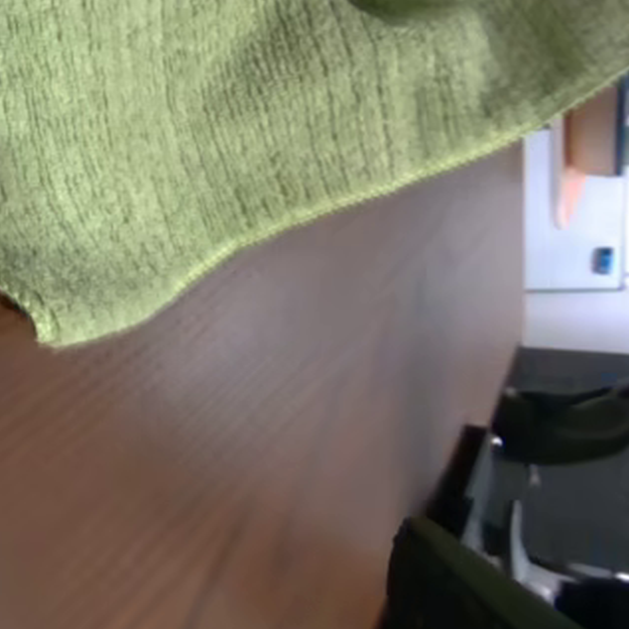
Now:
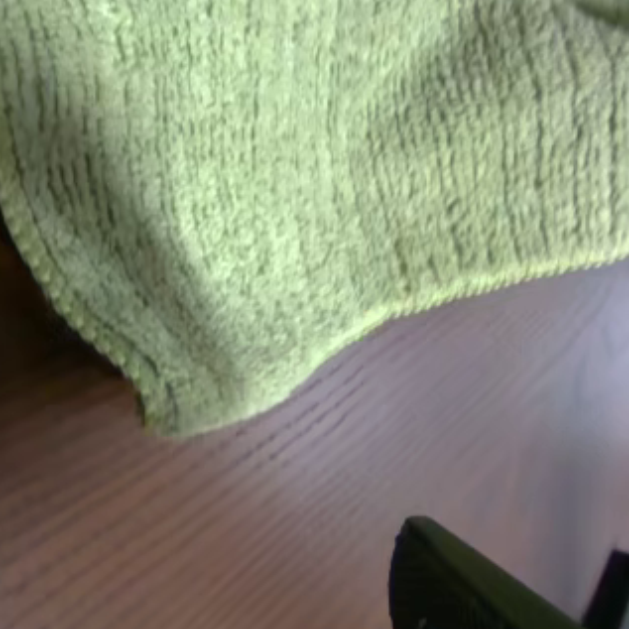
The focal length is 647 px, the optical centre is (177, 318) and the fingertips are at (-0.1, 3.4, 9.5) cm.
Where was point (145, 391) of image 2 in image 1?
[34, 315]
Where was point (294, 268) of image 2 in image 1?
[153, 216]
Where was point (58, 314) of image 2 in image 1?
out of view
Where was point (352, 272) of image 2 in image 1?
[202, 215]
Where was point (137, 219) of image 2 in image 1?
[23, 192]
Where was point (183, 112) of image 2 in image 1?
[48, 110]
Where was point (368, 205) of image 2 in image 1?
[210, 162]
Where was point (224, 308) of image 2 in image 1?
[97, 251]
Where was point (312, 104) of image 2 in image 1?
[152, 90]
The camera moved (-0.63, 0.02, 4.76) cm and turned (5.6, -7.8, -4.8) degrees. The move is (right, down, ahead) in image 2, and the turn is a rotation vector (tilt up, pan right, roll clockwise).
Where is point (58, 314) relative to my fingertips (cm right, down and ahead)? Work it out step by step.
Match in image 1: out of view, so can't triangulate
Depth ≈ 11.0 cm
Right of the camera = (x - centre x) × depth / focal length = (58 - 177) × 11.0 / 647 = -2.0 cm
Down from the camera = (y - centre y) × depth / focal length = (314 - 318) × 11.0 / 647 = -0.1 cm
From the fingertips = (right, down, depth) - fingertips = (-2.0, -0.1, 11.0) - (-0.1, 3.4, 9.5) = (-1.9, -3.5, 1.5) cm
Would the fingertips close on that exact spot? no
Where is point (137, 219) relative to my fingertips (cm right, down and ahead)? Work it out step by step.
Match in image 1: (23, 192)
Lens distortion: small
Without the rotation = (23, 192) rotated by (-5.6, 7.8, 4.8) degrees = (123, 250)
Disparity in y = 250 - 219 = 31 px
Pixels from centre = 250 - 318 = -68 px
Depth = (focal length × move down - pixels from centre × move ahead) / disparity = (647 × 0.02 - (-68) × 4.76) / 31 = (12.94 - (-323.68)) / 31 = 336.62 / 31 = 10.9 cm
Right of the camera = (x - centre x) × depth / focal length = (137 - 177) × 10.9 / 647 = -0.7 cm
Down from the camera = (y - centre y) × depth / focal length = (219 - 318) × 10.9 / 647 = -1.7 cm
From the fingertips = (right, down, depth) - fingertips = (-0.7, -1.7, 10.9) - (-0.1, 3.4, 9.5) = (-0.6, -5.1, 1.4) cm
Would the fingertips close on that exact spot? no
